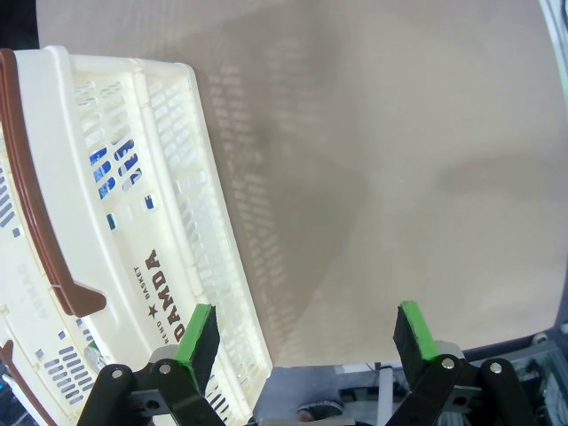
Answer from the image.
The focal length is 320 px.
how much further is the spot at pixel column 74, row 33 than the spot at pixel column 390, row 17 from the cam 7.5 cm.
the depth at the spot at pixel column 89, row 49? 30.5 cm.
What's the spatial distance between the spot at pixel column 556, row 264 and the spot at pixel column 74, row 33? 63.2 cm.
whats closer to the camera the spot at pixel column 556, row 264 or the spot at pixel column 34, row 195 The spot at pixel column 34, row 195.
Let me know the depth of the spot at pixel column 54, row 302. 33.1 cm.
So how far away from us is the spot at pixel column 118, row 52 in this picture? 29.8 cm.
